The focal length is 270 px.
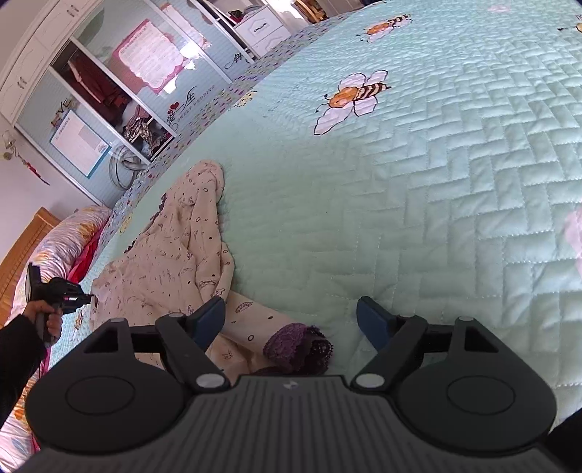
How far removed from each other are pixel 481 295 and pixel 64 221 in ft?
5.827

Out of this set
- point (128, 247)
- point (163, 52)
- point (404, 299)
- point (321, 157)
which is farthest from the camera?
point (163, 52)

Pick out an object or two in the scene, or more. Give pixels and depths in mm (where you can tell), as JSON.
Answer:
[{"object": "cream printed garment", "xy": [175, 255]}, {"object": "purple lace cuff", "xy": [298, 348]}, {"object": "mint quilted bedspread", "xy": [400, 218], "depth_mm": 153}]

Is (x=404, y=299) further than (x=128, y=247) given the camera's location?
No

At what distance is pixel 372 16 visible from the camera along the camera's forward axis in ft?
1.761

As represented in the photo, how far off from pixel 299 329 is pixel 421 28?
482 millimetres

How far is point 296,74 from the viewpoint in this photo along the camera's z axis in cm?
54.4

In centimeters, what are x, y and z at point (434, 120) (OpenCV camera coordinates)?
(11.3, -9.3, 18.0)

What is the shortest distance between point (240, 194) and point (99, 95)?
97.15 inches

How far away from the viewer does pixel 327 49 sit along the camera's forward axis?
548mm

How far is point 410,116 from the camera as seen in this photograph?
0.662 ft

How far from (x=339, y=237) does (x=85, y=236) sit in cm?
154.4

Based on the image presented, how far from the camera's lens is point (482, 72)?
172 mm

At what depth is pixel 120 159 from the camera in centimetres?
207.5

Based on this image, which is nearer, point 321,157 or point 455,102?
point 455,102

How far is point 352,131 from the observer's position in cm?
24.4

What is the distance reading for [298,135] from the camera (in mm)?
315

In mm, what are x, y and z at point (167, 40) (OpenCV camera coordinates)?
(-1045, -1651, 1639)
